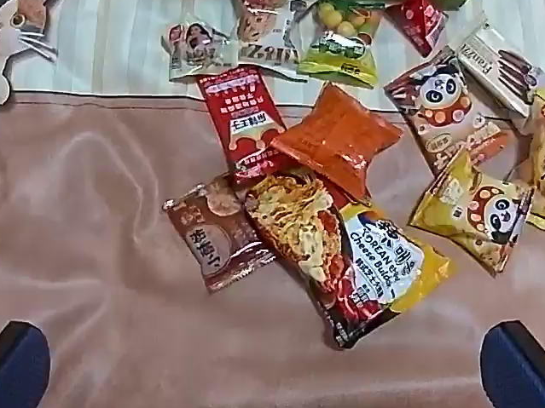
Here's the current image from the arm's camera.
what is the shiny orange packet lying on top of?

it's lying partly on top of the big noodle pack and the edge of a red packet.

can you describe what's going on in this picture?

a bunch of colorful snack packets are scattered over a shiny pinkish-brown cloth, with a pale striped fabric along the top. some of them overlap in the middle, and others sit along the top and right side. two dark gripper tips poke in at the bottom corners.

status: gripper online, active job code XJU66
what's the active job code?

it's XJU66

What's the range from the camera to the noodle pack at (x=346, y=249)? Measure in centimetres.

38.5 cm

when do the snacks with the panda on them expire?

can't tell from the photo

